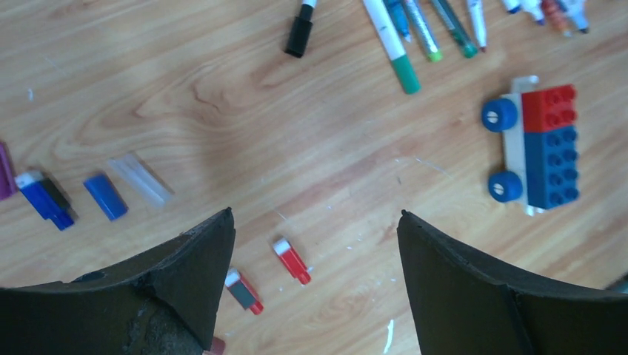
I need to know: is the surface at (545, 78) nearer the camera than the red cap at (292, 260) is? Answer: No.
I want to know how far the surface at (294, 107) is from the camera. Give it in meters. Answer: 0.235 meters.
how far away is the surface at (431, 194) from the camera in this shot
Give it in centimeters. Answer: 28.0 centimeters.
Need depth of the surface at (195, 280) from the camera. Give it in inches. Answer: 3.9 inches.
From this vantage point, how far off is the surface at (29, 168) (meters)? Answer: 0.198 meters.
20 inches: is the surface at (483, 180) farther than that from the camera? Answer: No.
